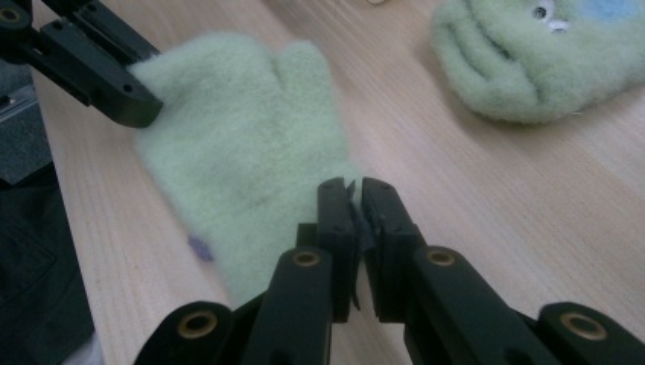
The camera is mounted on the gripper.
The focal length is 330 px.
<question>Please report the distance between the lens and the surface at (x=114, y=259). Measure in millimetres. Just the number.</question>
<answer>131</answer>
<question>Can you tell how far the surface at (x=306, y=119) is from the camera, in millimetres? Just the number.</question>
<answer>103</answer>
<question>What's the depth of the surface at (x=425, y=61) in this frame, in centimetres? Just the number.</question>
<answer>15.3</answer>
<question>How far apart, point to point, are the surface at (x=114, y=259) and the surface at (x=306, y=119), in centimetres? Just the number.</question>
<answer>9.7</answer>
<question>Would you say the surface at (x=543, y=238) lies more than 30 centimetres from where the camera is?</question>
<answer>no</answer>
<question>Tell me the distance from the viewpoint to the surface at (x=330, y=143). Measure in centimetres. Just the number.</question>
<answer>10.1</answer>
